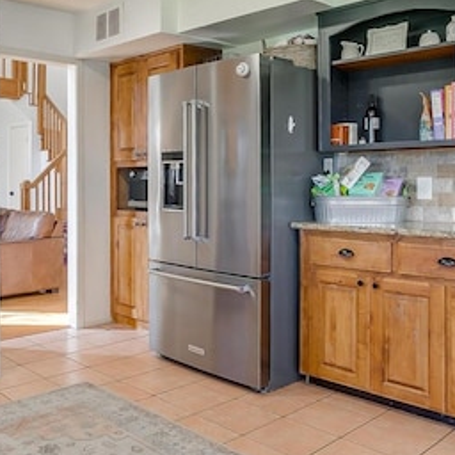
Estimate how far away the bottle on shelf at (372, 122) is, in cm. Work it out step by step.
Edges: (373, 94), (370, 144)
Real span: about 30.9 cm
Span in the image = sqrt((373 - 370)^2 + (144 - 94)^2) = 50 px
Focal length: about 580 px
Distance = focal length * real span / span in the image = 580 * 30.9 / 50 = 358.4 cm
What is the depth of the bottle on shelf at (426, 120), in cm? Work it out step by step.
Edges: (424, 93), (424, 141)
Real span: about 27.4 cm
Span in the image = 141 - 93 = 48 px
Distance = focal length * real span / span in the image = 580 * 27.4 / 48 = 331.1 cm
